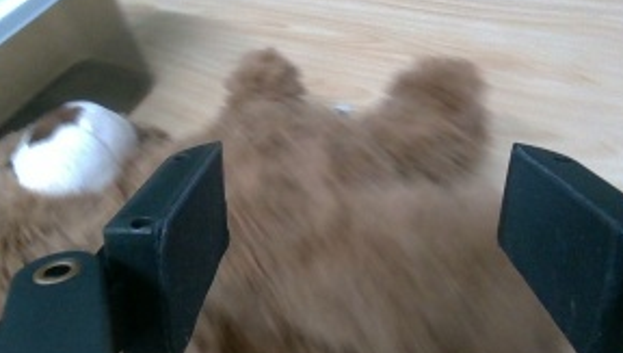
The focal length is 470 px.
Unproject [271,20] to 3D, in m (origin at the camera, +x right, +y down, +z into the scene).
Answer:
(-0.039, -0.152, 0.453)

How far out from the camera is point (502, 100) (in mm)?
329

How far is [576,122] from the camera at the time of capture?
11.96 inches

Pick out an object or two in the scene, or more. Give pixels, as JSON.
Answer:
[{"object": "bear", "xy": [336, 189]}]

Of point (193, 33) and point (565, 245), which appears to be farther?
point (193, 33)

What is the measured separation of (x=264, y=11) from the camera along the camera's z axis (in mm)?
467

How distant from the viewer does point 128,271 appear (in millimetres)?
73

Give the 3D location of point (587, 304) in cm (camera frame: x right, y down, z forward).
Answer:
(4.6, 2.1, 7.8)

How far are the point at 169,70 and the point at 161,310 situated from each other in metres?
0.399

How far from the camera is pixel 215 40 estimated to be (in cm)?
45.5

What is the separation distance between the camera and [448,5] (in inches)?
16.07

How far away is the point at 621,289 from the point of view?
0.072 m

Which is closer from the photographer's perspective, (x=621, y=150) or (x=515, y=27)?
(x=621, y=150)

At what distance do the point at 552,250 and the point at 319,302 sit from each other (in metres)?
0.126

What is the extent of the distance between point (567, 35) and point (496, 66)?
63 millimetres

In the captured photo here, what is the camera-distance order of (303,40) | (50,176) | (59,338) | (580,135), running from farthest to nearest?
(303,40)
(580,135)
(50,176)
(59,338)

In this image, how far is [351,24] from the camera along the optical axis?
0.422 meters

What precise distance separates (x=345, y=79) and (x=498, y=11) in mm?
144
